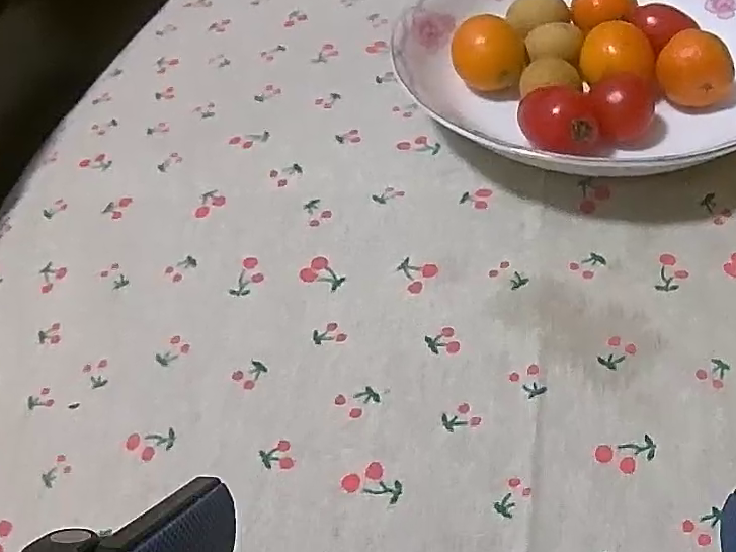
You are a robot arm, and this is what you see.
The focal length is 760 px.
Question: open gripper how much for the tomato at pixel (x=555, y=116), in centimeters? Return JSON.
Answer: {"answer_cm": 3.1}

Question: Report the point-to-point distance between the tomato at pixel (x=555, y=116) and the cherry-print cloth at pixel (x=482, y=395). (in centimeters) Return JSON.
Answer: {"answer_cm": 11.3}

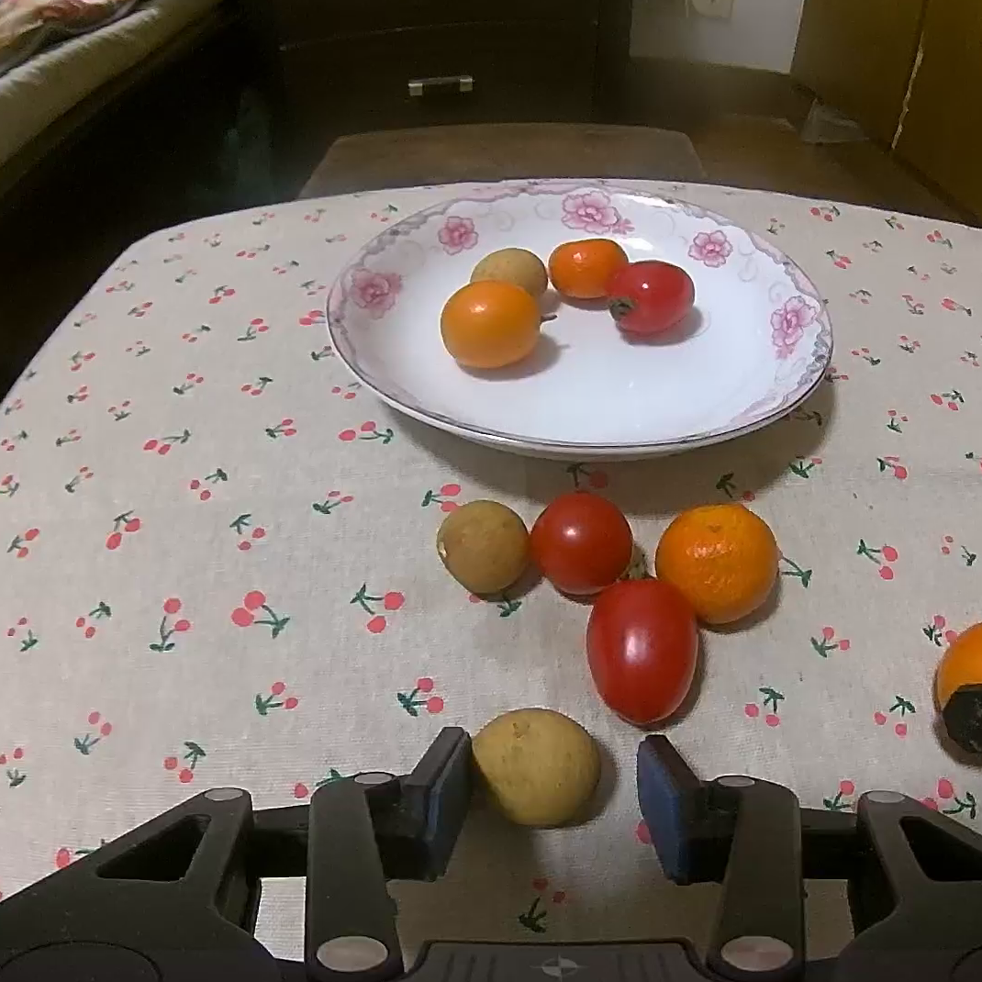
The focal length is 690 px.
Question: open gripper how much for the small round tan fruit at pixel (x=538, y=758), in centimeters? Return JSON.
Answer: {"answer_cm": 2.6}

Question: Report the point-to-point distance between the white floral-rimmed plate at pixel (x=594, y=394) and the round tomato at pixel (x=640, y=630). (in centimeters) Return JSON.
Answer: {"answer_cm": 11.1}

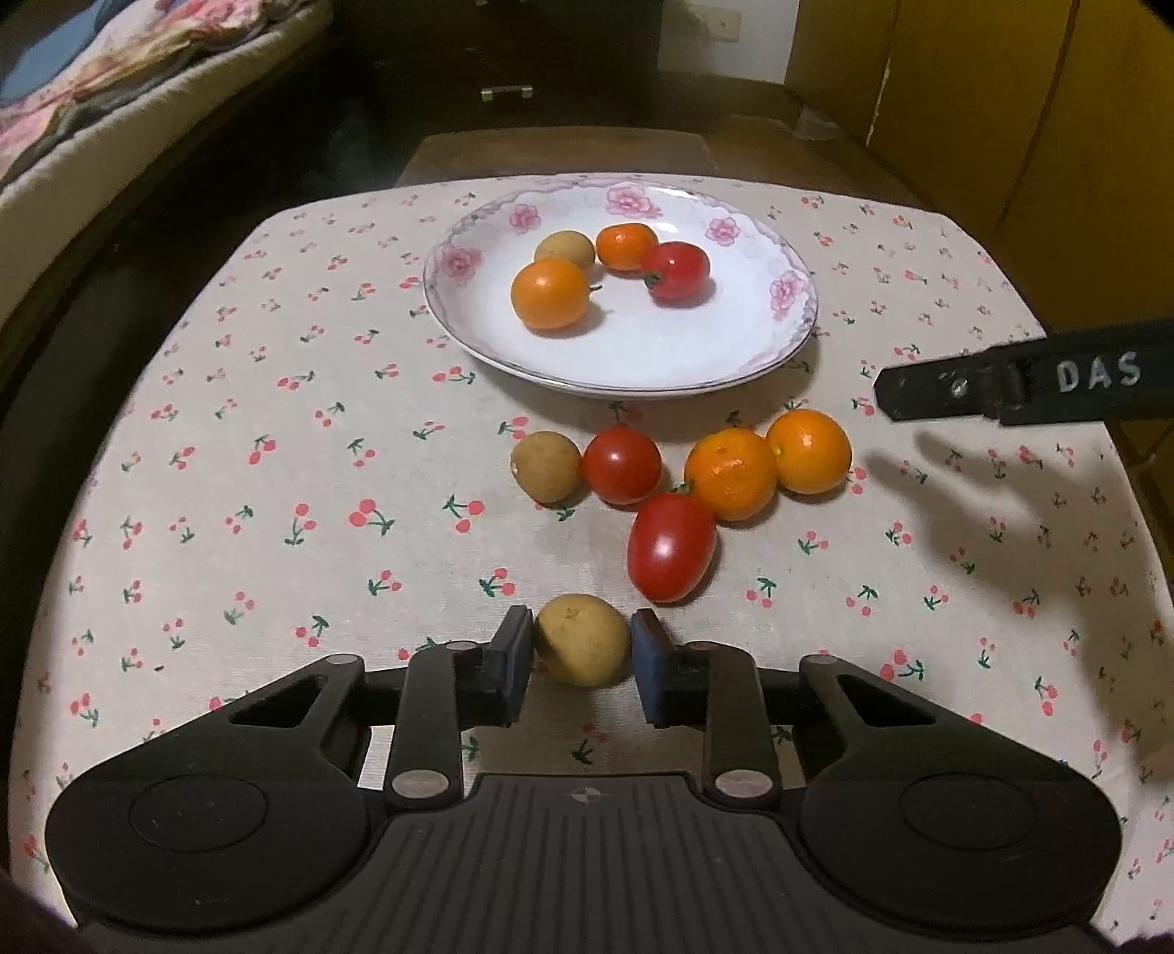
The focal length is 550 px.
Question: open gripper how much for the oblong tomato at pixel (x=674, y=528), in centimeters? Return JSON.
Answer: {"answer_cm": 2.8}

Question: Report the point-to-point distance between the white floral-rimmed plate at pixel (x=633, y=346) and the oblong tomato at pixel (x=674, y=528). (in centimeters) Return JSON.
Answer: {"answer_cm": 11.0}

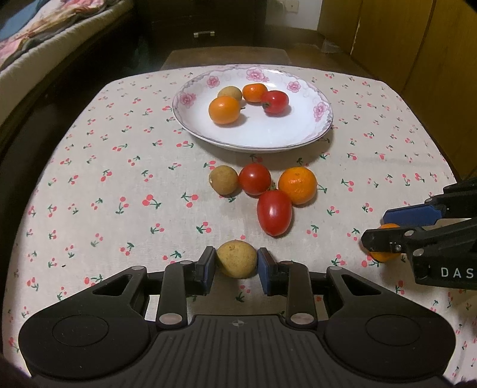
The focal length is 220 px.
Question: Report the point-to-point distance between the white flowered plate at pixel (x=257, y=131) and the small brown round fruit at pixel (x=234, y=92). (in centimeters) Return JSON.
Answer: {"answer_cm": 6.2}

